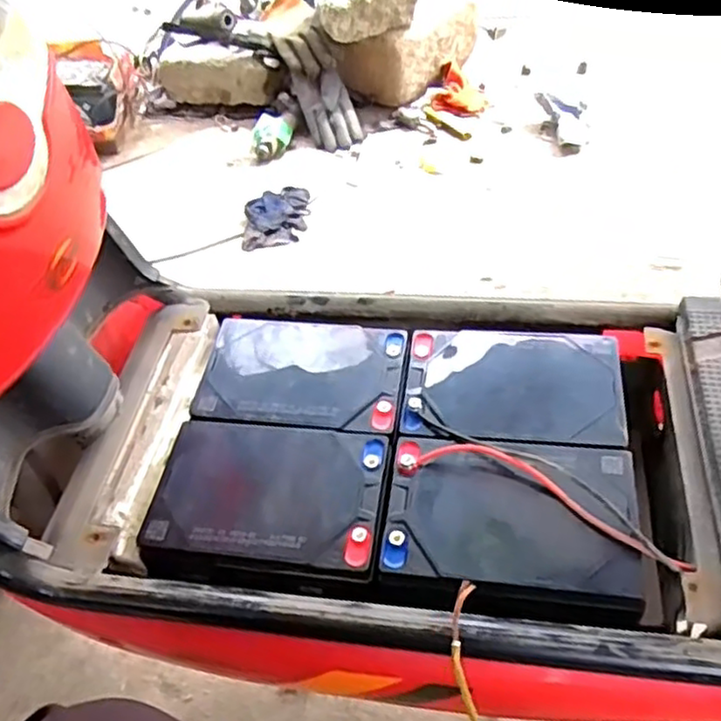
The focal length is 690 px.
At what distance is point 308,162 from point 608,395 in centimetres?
88.3

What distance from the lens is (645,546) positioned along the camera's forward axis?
0.385 m

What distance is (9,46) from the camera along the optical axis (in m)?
0.327

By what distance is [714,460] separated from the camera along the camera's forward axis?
0.405 m

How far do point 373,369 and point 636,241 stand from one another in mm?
676

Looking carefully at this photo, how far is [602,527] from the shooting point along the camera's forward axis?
1.299 ft

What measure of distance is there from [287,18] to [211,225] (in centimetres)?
45.4

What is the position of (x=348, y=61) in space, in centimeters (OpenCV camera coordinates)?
(-2.1, -54.1, 124.1)

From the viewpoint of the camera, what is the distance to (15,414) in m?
0.425

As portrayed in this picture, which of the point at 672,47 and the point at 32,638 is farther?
the point at 672,47

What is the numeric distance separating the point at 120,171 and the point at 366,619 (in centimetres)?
103.2

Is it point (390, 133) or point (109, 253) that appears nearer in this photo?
point (109, 253)

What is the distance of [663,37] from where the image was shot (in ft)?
4.567

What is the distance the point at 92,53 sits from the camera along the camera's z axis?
1.257 metres

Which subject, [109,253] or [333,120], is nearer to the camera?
[109,253]

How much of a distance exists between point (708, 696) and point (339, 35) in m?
1.090

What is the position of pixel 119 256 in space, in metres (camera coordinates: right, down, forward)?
(-0.177, -0.076, 0.502)

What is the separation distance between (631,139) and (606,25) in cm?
42.0

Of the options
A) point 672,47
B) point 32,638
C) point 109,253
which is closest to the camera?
point 109,253

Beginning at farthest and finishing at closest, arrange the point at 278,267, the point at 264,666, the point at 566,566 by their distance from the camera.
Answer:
the point at 278,267 → the point at 264,666 → the point at 566,566

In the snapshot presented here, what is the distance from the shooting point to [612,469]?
1.389 ft

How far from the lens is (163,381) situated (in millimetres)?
498

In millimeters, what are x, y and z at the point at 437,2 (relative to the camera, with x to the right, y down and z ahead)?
(138, -638, 1222)
